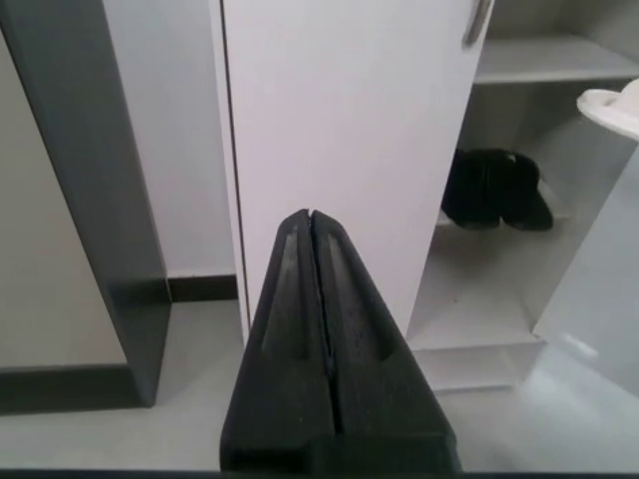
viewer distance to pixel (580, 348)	26.3 inches
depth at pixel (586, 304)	24.8 inches
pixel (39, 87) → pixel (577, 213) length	24.6 inches
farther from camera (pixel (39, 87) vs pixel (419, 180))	Pixel (419, 180)
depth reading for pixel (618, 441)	29.5 inches
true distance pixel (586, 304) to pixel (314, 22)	20.1 inches
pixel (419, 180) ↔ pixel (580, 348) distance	14.9 inches
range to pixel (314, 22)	14.6 inches
